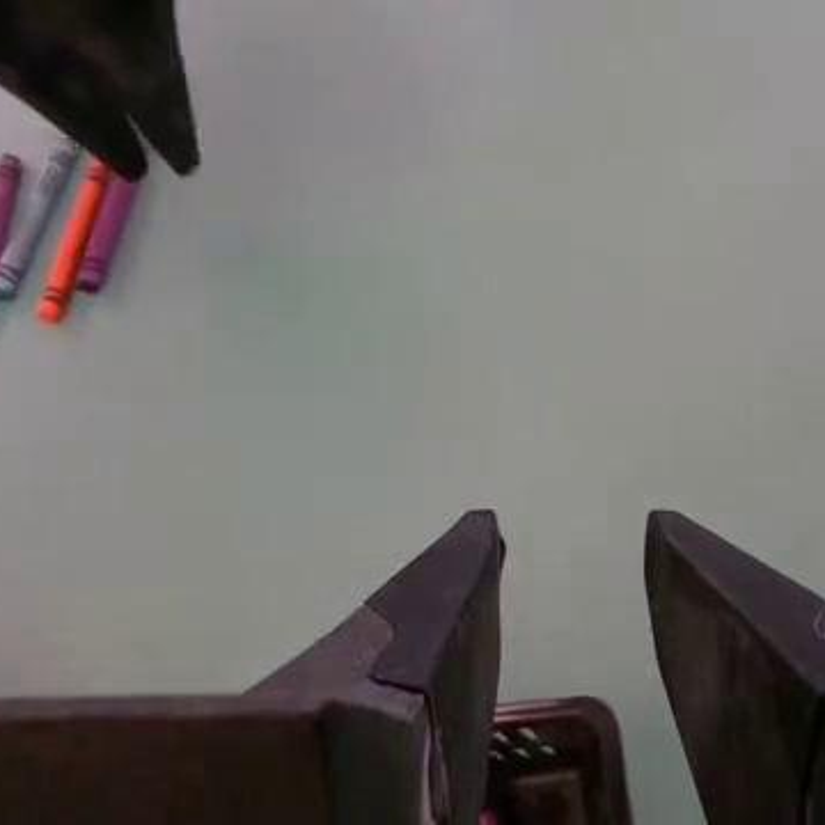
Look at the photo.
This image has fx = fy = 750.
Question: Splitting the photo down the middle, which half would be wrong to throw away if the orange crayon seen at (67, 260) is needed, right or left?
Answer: Left.

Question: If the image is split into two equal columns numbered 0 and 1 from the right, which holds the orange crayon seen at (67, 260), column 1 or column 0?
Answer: Column 1.

